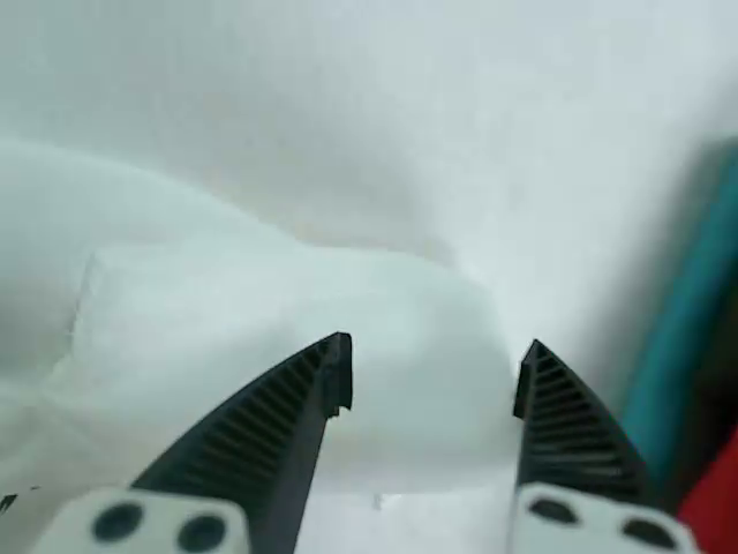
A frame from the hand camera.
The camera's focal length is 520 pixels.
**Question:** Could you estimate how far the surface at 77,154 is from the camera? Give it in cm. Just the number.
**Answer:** 16.0

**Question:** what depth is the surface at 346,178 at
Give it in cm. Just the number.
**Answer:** 16.1

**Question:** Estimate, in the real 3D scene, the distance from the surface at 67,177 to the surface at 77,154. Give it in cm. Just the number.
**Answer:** 0.8

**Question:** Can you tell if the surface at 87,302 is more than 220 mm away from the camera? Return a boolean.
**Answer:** False

